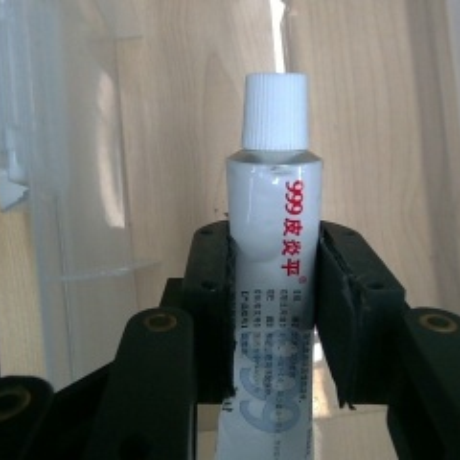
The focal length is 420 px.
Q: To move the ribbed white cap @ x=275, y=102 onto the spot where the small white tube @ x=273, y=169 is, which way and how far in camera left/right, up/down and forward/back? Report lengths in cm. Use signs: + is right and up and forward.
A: [-0.1, -1.5, -0.2]
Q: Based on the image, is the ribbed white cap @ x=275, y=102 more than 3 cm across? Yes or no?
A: No.
